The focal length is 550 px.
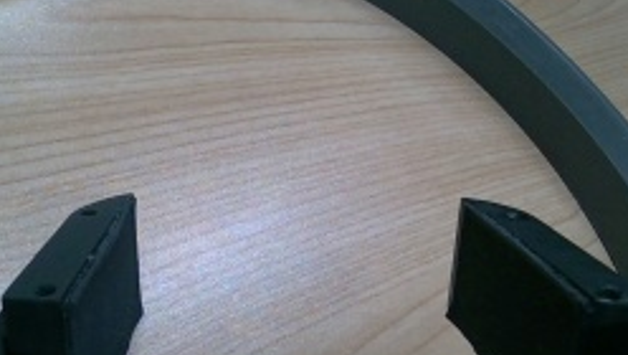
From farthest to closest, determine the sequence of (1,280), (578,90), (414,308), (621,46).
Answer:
(621,46)
(578,90)
(414,308)
(1,280)

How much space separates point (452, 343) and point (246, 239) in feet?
0.185

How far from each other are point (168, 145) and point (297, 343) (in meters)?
0.053

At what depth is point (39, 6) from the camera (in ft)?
0.415

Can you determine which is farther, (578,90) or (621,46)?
(621,46)

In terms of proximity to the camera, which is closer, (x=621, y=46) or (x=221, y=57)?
(x=221, y=57)

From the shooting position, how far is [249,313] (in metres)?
0.113

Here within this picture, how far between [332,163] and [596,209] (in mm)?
97

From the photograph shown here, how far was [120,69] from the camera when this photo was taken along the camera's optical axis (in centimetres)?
12.9

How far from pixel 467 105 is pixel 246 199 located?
0.313 feet

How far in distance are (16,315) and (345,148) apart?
0.345ft

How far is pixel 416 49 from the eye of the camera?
19.3 cm

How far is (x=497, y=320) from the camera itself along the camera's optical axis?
0.085m

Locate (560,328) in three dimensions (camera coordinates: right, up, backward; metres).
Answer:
(0.030, -0.019, -0.071)

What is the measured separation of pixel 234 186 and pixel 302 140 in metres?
0.027

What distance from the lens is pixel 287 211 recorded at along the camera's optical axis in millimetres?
132

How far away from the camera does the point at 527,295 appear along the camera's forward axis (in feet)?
0.257

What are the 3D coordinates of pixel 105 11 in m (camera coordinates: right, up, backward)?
(-0.053, 0.042, -0.136)

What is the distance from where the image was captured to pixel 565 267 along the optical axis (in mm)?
75

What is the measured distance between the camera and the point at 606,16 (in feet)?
0.948

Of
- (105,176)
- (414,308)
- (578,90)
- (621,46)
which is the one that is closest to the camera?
(105,176)

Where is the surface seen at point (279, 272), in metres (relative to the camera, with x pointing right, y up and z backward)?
(-0.008, -0.021, -0.122)

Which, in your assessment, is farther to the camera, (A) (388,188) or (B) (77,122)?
(A) (388,188)
